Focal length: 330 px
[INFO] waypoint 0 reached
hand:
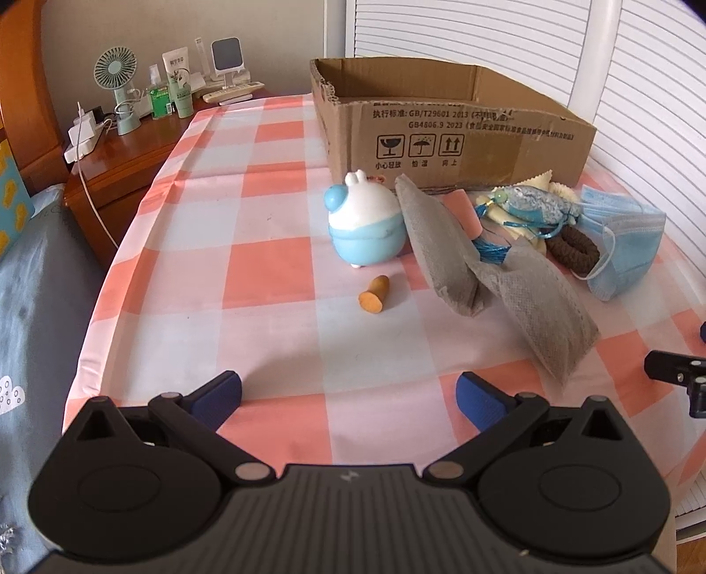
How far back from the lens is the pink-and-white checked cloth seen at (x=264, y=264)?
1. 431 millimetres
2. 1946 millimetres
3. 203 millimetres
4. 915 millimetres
3
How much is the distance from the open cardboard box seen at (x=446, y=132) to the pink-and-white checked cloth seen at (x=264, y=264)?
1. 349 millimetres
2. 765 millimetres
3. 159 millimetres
3
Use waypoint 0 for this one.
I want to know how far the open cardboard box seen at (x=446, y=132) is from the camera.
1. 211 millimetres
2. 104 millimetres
1
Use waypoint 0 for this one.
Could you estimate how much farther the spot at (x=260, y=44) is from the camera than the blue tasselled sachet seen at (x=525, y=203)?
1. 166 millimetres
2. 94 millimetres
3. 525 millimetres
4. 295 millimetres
3
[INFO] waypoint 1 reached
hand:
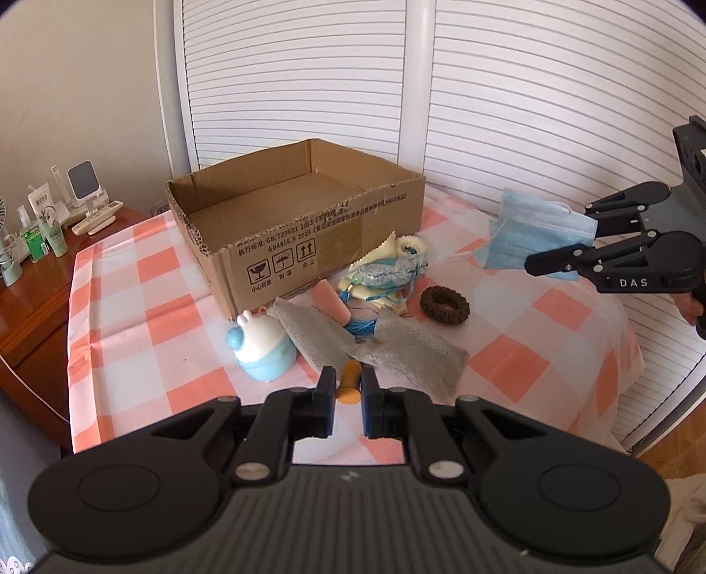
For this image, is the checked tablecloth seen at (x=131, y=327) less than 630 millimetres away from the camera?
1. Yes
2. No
1
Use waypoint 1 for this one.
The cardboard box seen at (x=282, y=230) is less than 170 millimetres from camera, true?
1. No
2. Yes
1
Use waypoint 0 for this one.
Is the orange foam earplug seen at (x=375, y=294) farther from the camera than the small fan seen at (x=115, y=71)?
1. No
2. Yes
1
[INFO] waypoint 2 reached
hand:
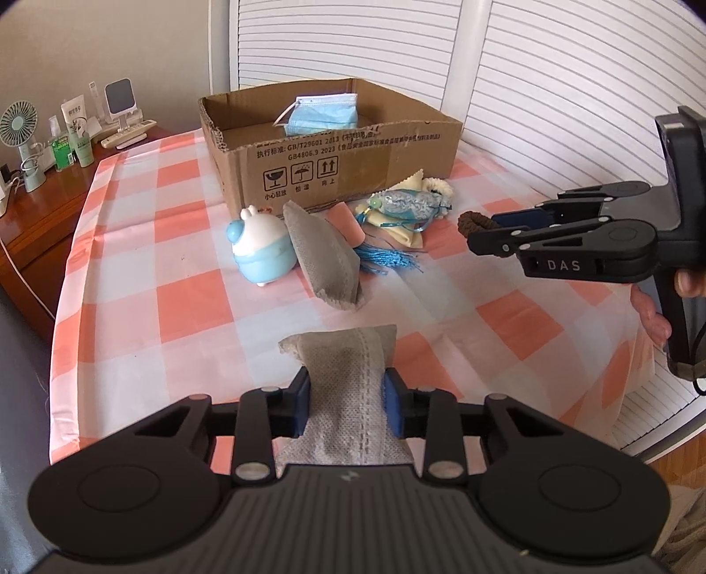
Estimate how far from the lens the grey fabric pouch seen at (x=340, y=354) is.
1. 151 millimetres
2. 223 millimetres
1
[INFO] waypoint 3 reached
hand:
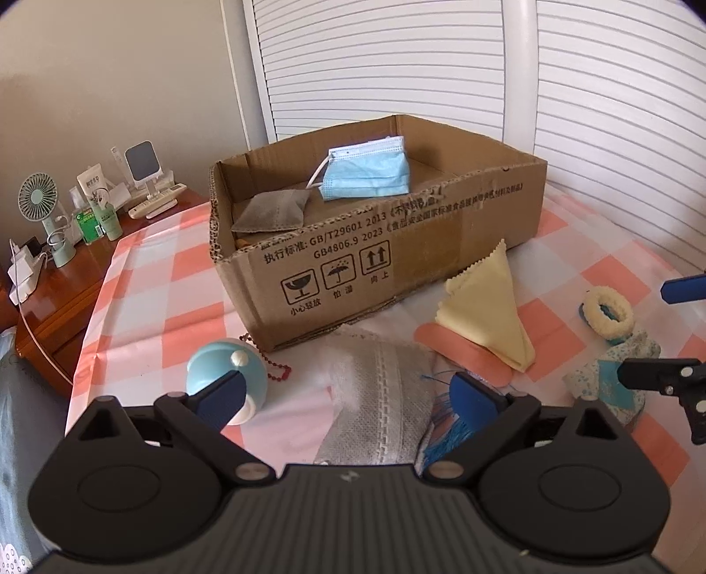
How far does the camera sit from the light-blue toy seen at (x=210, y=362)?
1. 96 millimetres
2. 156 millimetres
2
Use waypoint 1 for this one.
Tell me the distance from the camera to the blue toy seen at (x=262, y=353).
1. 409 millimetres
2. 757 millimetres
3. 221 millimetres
3
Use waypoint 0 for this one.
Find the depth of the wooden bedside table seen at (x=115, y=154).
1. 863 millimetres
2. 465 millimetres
2
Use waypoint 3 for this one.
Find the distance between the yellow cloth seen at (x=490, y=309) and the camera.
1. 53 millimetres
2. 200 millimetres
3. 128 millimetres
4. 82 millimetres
2
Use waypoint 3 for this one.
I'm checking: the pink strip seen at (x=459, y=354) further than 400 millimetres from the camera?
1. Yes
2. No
2
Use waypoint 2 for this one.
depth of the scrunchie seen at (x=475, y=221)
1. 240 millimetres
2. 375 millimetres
1
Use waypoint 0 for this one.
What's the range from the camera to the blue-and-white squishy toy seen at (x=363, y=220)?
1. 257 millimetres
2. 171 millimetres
2
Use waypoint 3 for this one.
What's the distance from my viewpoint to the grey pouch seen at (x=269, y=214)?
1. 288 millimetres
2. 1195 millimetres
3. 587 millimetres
1
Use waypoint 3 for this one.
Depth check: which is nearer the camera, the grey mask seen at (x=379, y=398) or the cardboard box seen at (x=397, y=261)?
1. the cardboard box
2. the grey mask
2
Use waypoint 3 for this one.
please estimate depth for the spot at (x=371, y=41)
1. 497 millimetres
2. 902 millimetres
1
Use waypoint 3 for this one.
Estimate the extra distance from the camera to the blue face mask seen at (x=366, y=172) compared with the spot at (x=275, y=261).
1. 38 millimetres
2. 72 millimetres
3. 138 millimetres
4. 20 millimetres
3
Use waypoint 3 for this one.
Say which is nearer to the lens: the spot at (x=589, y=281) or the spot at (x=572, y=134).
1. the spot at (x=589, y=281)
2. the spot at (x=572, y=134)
1
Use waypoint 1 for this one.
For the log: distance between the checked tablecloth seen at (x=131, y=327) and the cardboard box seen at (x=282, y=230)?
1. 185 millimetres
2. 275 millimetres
1
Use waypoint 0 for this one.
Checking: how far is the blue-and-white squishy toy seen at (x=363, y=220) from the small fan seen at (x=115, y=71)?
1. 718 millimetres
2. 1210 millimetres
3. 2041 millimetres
1
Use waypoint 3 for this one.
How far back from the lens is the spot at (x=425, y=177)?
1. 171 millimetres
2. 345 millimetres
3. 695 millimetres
2
